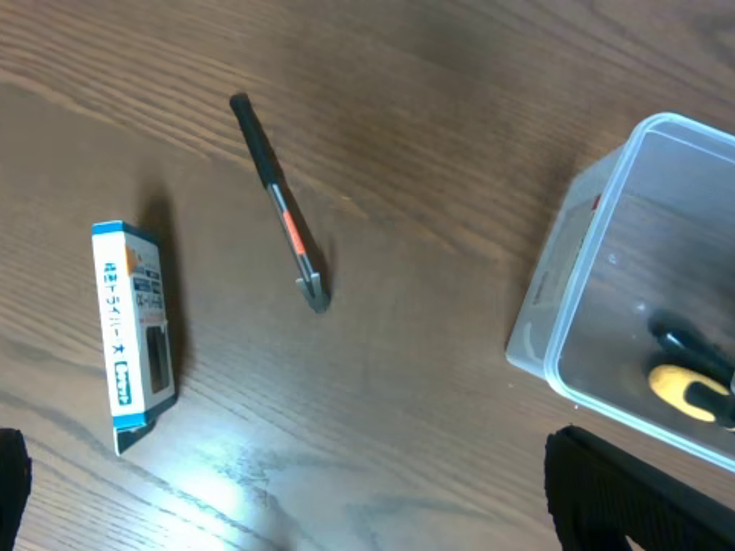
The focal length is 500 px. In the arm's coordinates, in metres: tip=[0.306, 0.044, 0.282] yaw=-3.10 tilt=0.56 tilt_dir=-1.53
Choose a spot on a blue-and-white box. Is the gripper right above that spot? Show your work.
Blue-and-white box: pixel (124, 247)
Where the gripper would land: (298, 358)
Error right in the image ≈ -0.113 m
Error up in the image ≈ 0.075 m
Image right, in the arm's axes = (cos(yaw), sin(yaw)) = (cos(-3.10), sin(-3.10)) = (-0.999, -0.042)
Image up, in the arm's axes = (-sin(yaw), cos(yaw)) = (0.042, -0.999)
Move = error right * image right + error up * image up = -0.113 * (-0.999, -0.042) + 0.075 * (0.042, -0.999) = (0.116, -0.070) m
Goal = tip + move = (0.306, 0.044) + (0.116, -0.070) = (0.422, -0.026) m
Length of the move = sqrt(0.116^2 + (-0.070)^2) = 0.135 m
Lined up (within 0.02 m)? 0.135 >= 0.02, so no
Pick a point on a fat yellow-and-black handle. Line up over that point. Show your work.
Fat yellow-and-black handle: pixel (683, 387)
Where the gripper would land: (298, 358)
Error right in the image ≈ 0.276 m
Error up in the image ≈ -0.017 m
Image right, in the arm's axes = (cos(yaw), sin(yaw)) = (cos(-3.10), sin(-3.10)) = (-0.999, -0.042)
Image up, in the arm's axes = (-sin(yaw), cos(yaw)) = (0.042, -0.999)
Move = error right * image right + error up * image up = 0.276 * (-0.999, -0.042) + (-0.017) * (0.042, -0.999) = (-0.276, 0.005) m
Goal = tip + move = (0.306, 0.044) + (-0.276, 0.005) = (0.030, 0.049) m
Length of the move = sqrt((-0.276)^2 + 0.005^2) = 0.276 m
Lined up before the move (within 0.02 m)? 0.276 >= 0.02, so no
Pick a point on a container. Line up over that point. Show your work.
Container: pixel (666, 245)
Where the gripper would land: (298, 358)
Error right in the image ≈ 0.293 m
Error up in the image ≈ 0.091 m
Image right, in the arm's axes = (cos(yaw), sin(yaw)) = (cos(-3.10), sin(-3.10)) = (-0.999, -0.042)
Image up, in the arm's axes = (-sin(yaw), cos(yaw)) = (0.042, -0.999)
Move = error right * image right + error up * image up = 0.293 * (-0.999, -0.042) + 0.091 * (0.042, -0.999) = (-0.289, -0.103) m
Goal = tip + move = (0.306, 0.044) + (-0.289, -0.103) = (0.017, -0.059) m
Length of the move = sqrt((-0.289)^2 + (-0.103)^2) = 0.307 m
Lined up before the move (within 0.02 m)? 0.307 >= 0.02, so no
